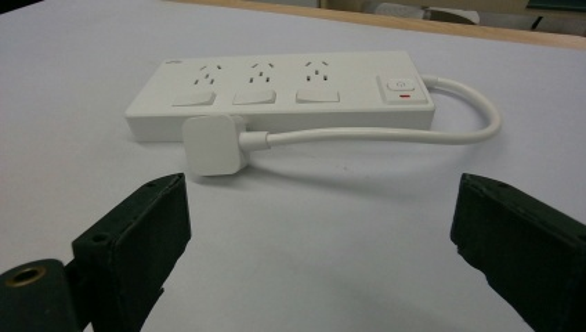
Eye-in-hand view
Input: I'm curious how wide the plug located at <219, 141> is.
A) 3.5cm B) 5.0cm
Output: A)
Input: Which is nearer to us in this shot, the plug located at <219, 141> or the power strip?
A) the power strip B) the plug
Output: B)
